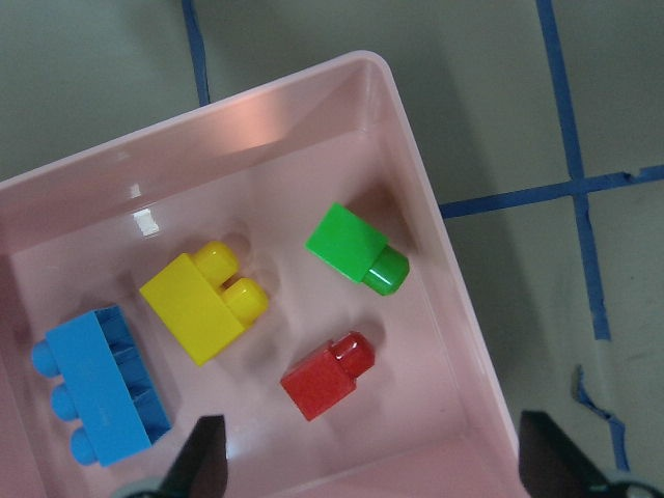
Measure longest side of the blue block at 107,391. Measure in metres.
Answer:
0.093
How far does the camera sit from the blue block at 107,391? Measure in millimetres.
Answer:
303
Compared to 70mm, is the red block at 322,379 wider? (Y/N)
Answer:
N
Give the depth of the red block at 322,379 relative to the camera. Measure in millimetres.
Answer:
299
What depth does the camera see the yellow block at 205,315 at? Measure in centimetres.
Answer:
30.0
